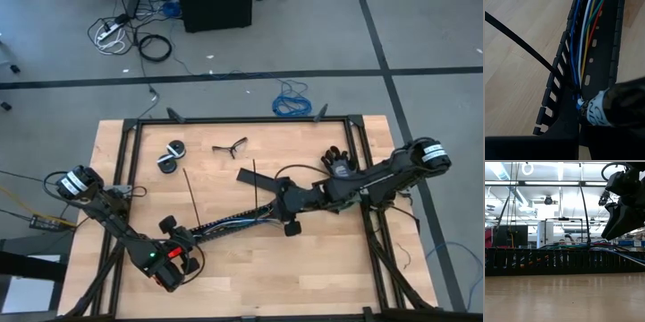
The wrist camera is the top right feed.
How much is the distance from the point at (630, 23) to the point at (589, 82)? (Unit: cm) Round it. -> 9 centimetres.
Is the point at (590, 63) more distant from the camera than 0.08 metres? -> Yes.
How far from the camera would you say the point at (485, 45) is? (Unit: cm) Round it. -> 21 centimetres.
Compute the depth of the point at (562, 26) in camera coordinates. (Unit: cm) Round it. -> 20 centimetres.
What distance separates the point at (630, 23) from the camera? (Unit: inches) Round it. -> 7 inches.
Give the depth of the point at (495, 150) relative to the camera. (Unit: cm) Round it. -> 4 centimetres.
